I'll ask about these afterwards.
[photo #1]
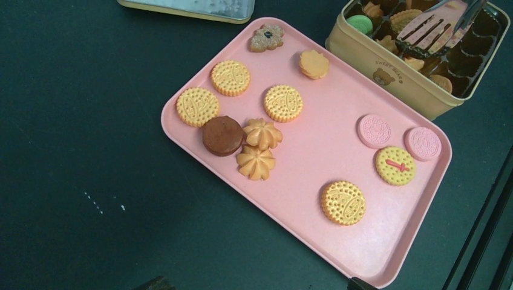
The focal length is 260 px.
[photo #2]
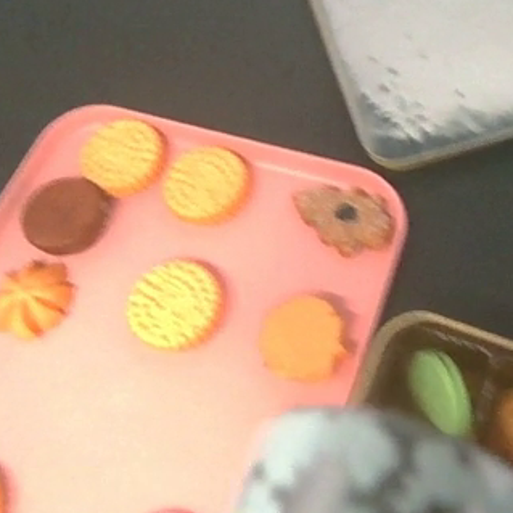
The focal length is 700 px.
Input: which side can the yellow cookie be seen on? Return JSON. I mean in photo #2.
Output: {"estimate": "left"}
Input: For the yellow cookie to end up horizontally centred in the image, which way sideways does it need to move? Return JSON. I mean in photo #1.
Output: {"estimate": "left"}
